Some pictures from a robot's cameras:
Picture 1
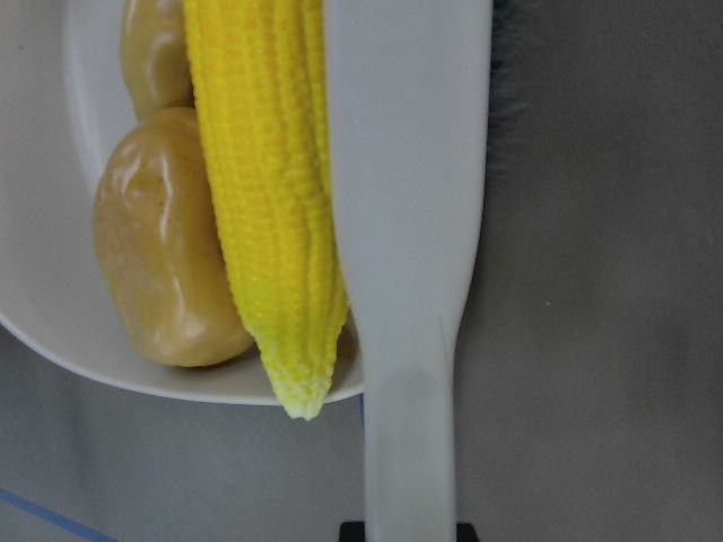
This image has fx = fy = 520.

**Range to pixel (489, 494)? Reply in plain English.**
The camera depth at pixel (489, 494) is 7.8 inches.

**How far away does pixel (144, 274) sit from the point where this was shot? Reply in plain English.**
The estimated depth of pixel (144, 274) from the camera is 6.9 inches.

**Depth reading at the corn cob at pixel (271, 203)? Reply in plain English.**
From where the picture was taken, the corn cob at pixel (271, 203) is about 5.8 inches away.

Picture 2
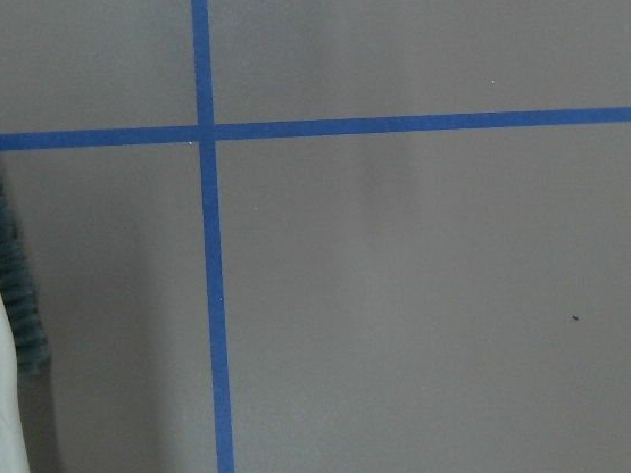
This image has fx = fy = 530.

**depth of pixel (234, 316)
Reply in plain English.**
From the look of it, pixel (234, 316) is 12.7 inches from the camera.

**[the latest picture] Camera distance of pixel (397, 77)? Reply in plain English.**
Looking through the camera, pixel (397, 77) is about 13.2 inches away.

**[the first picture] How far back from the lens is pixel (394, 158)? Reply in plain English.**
The z-distance from the camera to pixel (394, 158) is 4.4 inches.

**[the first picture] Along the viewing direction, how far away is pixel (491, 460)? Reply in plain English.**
The distance between the lens and pixel (491, 460) is 7.6 inches.

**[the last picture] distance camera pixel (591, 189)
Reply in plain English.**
The distance from the camera to pixel (591, 189) is 13.9 inches.

